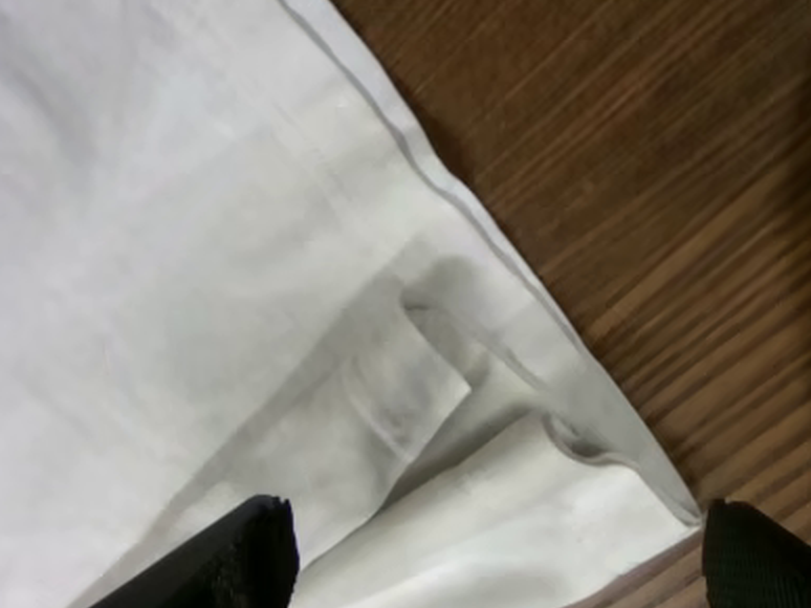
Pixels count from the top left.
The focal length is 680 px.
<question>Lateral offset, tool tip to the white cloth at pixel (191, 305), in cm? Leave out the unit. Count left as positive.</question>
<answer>8.7</answer>
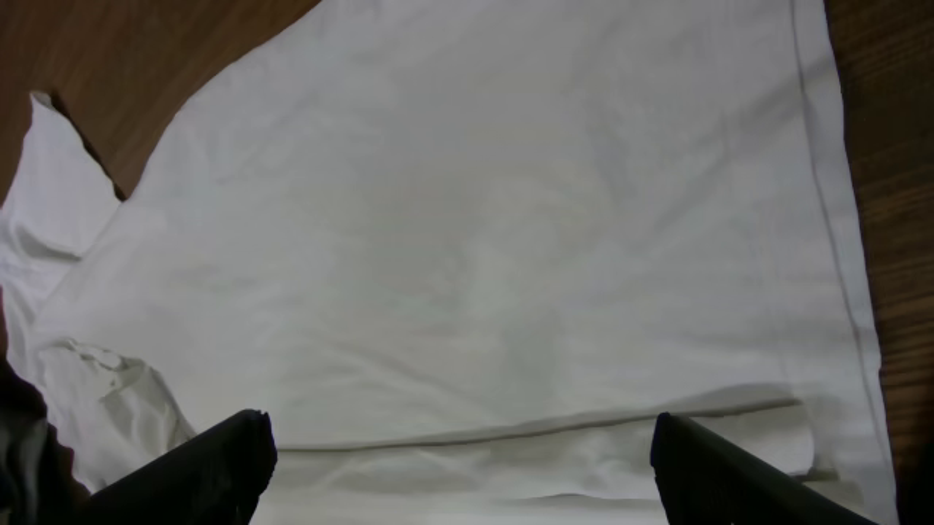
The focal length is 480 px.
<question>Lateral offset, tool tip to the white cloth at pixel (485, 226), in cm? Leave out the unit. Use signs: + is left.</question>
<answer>-1.0</answer>
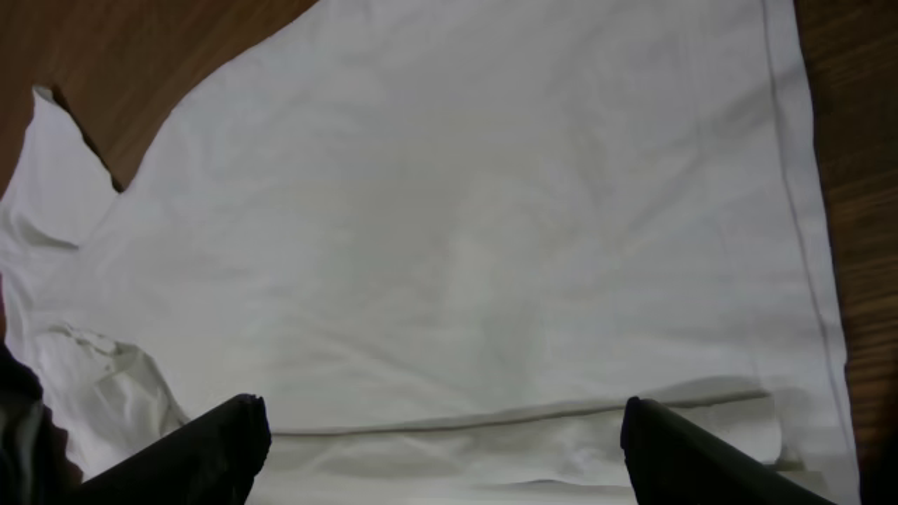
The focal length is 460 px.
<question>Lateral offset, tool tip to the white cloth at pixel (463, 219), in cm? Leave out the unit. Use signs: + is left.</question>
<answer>-0.9</answer>
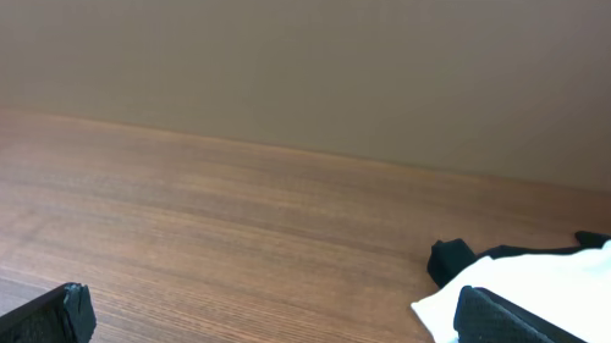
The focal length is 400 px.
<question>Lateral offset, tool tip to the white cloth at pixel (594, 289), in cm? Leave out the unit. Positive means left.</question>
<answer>-26.6</answer>
